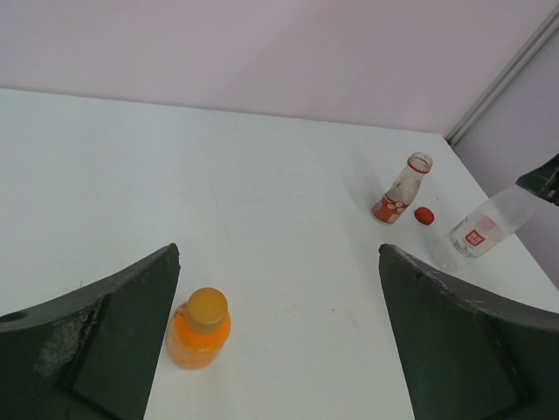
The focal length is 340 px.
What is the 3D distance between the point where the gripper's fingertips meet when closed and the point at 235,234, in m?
0.392

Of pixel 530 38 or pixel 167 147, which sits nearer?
pixel 167 147

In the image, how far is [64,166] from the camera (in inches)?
20.27

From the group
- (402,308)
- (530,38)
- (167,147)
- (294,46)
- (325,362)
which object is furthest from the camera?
(530,38)

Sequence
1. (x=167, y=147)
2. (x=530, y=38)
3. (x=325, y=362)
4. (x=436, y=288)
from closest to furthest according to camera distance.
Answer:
(x=436, y=288) < (x=325, y=362) < (x=167, y=147) < (x=530, y=38)

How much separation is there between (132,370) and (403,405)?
45.0 cm

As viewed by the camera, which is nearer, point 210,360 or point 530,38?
point 210,360

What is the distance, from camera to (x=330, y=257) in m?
0.563

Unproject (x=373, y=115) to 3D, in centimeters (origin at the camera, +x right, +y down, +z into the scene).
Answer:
(22.9, -24.3, 85.8)

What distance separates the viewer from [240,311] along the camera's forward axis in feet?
1.506

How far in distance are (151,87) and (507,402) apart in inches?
27.68

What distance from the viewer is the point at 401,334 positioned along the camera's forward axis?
0.400 feet

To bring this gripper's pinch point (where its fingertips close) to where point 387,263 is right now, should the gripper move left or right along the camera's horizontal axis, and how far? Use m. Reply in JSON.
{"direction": "right", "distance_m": 0.044}

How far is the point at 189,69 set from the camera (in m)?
0.635

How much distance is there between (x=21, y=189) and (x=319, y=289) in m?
0.447

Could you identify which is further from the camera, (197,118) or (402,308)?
(197,118)

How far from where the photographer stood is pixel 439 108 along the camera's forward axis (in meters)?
0.899

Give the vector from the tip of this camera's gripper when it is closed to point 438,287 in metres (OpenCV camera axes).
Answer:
(0.046, 0.003, -0.054)

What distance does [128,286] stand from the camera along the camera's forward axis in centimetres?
10.2

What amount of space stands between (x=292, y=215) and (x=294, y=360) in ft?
0.793

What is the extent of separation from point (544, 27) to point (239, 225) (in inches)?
32.15

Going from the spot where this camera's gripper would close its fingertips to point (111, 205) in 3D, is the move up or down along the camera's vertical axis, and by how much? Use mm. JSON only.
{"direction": "up", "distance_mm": 29}

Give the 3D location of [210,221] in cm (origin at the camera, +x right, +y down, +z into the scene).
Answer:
(-11.3, 1.4, 53.4)

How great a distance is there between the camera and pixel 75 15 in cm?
51.8

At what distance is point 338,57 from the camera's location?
27.43 inches

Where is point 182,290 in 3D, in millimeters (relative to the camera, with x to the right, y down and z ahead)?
(-134, 103, 453)

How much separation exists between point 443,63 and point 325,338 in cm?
67.9
